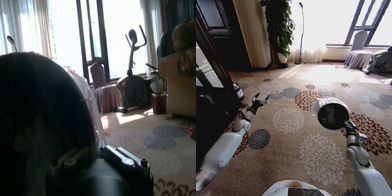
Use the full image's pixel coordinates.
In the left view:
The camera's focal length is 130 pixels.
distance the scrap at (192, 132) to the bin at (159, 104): 0.9 m.
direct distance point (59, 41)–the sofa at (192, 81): 2.8 m.
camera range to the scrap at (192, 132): 1.4 m.
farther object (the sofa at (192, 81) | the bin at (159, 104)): The bin.
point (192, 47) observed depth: 1.7 m.
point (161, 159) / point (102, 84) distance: 2.5 m.
